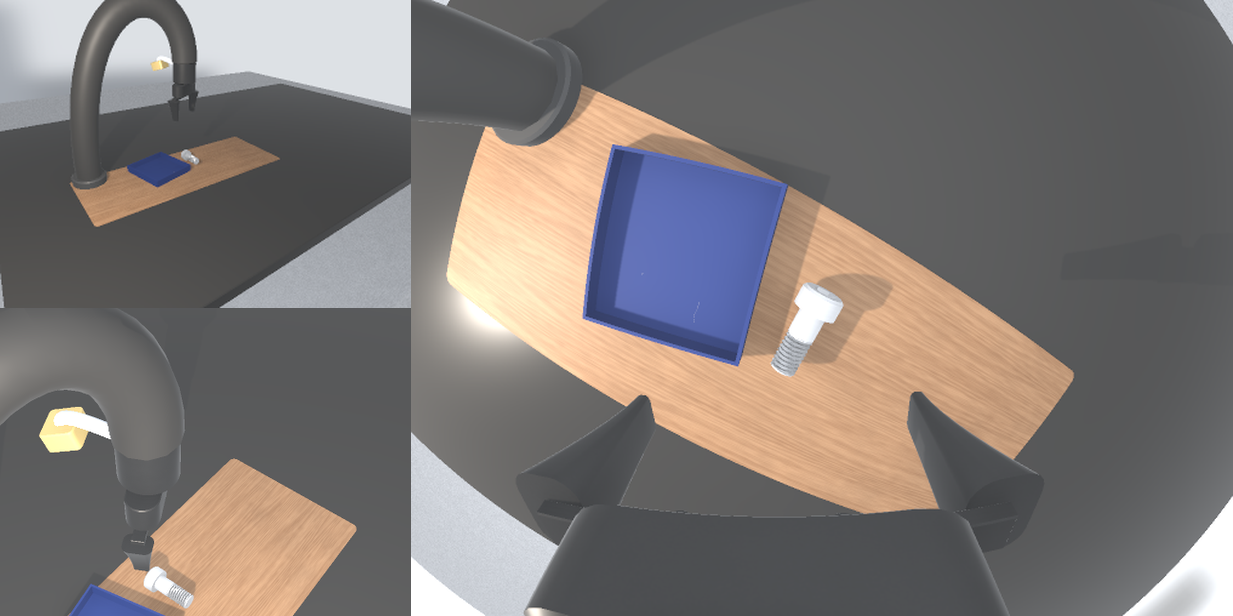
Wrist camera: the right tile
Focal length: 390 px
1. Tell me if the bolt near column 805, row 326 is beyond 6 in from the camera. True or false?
true
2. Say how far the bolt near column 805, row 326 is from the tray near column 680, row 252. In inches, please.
4.1 in
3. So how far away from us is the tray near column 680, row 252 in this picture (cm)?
26.0 cm
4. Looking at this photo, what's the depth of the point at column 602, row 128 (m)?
0.234 m
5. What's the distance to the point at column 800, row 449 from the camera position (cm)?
31.3 cm
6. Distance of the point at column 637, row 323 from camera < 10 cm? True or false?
false
